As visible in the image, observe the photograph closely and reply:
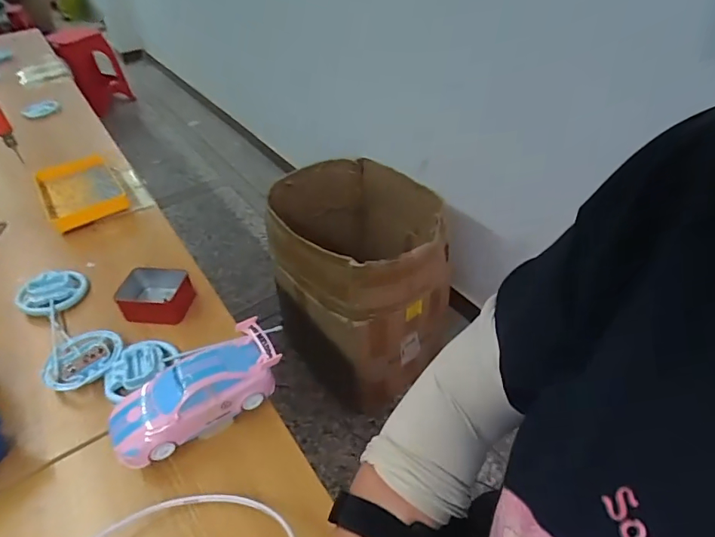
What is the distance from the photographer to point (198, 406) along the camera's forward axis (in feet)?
1.70

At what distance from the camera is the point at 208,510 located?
0.49m

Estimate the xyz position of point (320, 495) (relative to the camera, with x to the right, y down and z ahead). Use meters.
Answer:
(-0.040, 0.243, 0.492)

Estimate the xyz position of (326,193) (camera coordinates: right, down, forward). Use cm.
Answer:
(-8.4, -20.1, 122.9)

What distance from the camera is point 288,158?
1777 millimetres

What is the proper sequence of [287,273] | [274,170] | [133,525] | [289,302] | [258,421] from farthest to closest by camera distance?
[274,170]
[289,302]
[287,273]
[258,421]
[133,525]

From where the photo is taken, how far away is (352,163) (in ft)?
3.86

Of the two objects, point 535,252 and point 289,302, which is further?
point 289,302

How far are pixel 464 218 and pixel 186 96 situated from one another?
1.44m

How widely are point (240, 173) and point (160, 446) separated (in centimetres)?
137.9

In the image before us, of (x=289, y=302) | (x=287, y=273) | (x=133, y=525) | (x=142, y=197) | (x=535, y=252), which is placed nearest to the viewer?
(x=133, y=525)

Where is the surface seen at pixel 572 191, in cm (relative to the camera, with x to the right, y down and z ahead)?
(35.4, -12.6, 75.3)

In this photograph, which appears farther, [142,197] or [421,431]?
[142,197]

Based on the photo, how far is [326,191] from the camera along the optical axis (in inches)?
48.27

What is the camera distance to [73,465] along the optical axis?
540 mm

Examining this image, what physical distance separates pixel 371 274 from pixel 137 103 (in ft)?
5.25

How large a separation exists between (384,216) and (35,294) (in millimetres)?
798

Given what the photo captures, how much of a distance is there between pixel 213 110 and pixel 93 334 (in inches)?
58.17

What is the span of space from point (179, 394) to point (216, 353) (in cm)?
6.3

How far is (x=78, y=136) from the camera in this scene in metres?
1.20

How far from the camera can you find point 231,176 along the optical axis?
5.782 ft

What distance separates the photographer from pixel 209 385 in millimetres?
522

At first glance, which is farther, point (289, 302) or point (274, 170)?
point (274, 170)
